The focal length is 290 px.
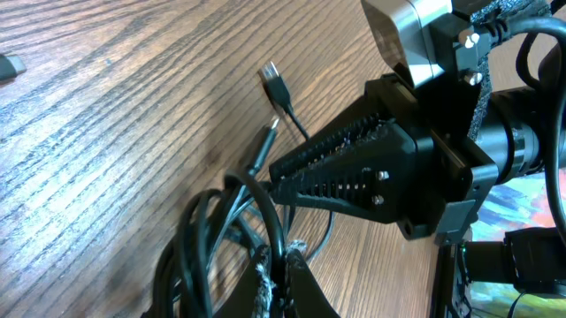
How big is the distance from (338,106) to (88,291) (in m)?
0.293

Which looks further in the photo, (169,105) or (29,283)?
(169,105)

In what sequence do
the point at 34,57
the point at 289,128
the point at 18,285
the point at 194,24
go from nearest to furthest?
the point at 18,285
the point at 34,57
the point at 194,24
the point at 289,128

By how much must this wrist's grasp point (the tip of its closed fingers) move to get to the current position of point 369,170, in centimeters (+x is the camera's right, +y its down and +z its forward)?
(4.7, -2.8, 6.1)

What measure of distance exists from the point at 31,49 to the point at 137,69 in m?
0.051

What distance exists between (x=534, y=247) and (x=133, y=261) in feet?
1.553

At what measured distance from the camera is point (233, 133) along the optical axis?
22.6 centimetres

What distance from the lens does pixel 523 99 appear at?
0.161 meters

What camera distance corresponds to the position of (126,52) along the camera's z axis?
0.179 m

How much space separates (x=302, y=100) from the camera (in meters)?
0.298

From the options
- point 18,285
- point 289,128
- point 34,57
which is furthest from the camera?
point 289,128

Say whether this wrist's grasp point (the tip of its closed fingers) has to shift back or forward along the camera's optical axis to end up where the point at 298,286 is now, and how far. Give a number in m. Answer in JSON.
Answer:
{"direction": "back", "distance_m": 0.029}

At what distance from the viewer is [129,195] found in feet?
0.536

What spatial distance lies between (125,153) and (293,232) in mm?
148

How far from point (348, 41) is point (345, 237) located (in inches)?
10.58

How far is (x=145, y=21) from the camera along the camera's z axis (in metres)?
0.192

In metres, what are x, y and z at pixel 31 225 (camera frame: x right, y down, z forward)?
(-0.117, 0.031, 0.131)

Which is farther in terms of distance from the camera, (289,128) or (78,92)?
(289,128)

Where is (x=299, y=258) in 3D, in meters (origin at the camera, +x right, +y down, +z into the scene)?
(0.004, 0.028, 0.082)

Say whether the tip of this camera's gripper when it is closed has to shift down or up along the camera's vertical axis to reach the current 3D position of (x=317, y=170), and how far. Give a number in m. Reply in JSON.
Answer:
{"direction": "up", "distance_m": 0.028}

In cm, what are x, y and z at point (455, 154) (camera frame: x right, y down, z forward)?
(8.2, -0.3, 13.7)

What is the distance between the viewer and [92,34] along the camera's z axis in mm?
167

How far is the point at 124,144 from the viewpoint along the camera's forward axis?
6.58 inches

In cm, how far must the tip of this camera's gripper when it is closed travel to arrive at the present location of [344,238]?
22.3

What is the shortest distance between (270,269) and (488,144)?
0.143 m

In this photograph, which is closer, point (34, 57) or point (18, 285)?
point (18, 285)

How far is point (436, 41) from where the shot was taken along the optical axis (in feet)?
0.391
